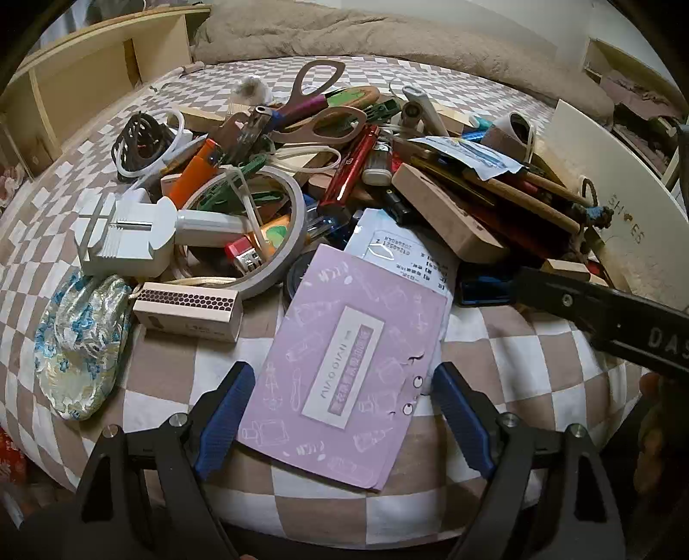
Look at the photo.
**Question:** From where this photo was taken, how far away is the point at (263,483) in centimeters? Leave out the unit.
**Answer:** 8.9

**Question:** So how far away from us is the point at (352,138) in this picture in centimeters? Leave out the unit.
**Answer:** 16.7

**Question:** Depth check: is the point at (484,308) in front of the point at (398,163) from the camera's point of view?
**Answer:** Yep.

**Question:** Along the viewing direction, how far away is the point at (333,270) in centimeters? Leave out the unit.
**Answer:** 11.6

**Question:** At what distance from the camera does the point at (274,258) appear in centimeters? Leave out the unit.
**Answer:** 12.6

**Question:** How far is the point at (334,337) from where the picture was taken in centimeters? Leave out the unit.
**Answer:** 10.7

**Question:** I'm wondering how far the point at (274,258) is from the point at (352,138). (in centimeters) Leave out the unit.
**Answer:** 11.0

